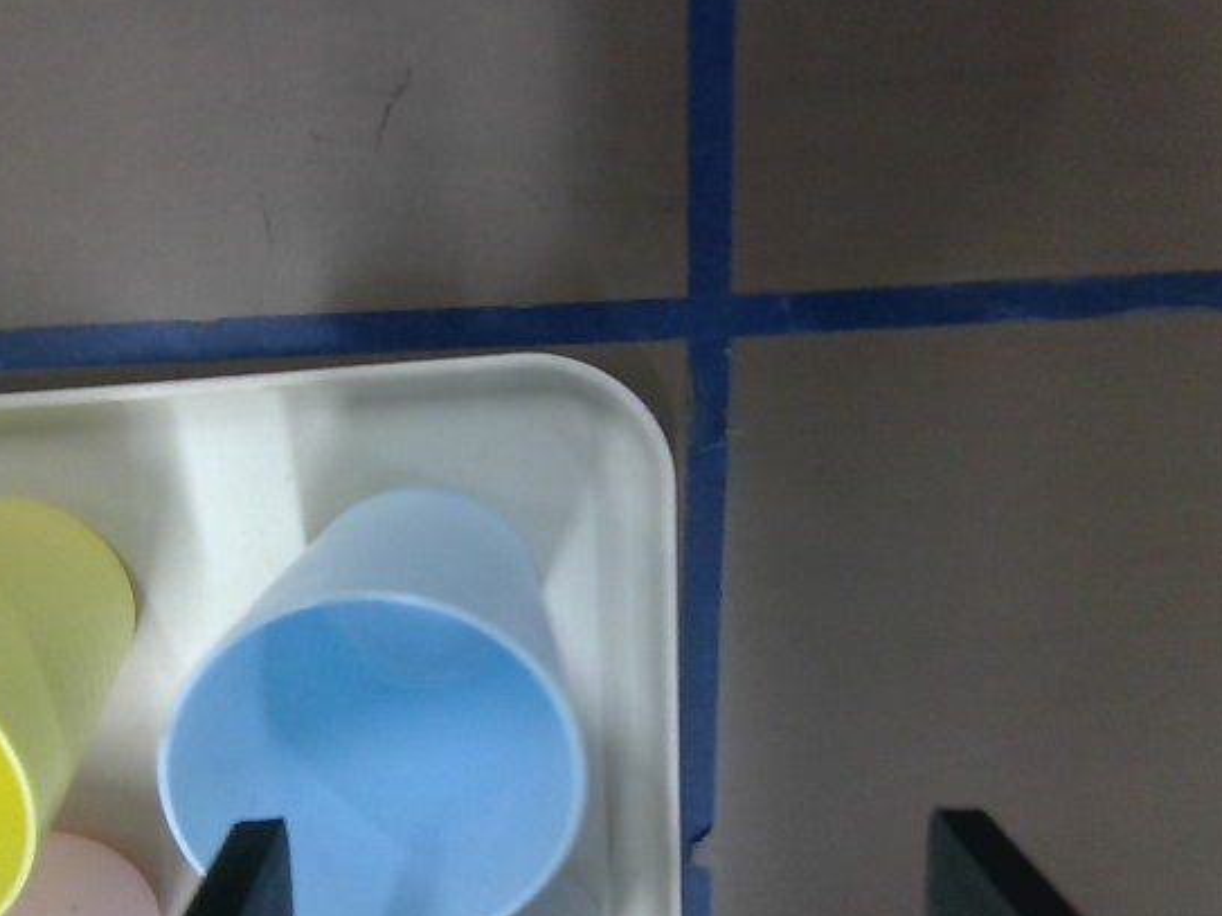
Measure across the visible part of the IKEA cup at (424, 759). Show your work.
Physical size ≈ 7.8 cm
Edges: (255, 608), (553, 875)
Size in pixels = √((553 - 255)² + (875 - 608)²) = 400 px
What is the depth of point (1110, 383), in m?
0.271
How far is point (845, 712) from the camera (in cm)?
30.5
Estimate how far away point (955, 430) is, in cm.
27.4
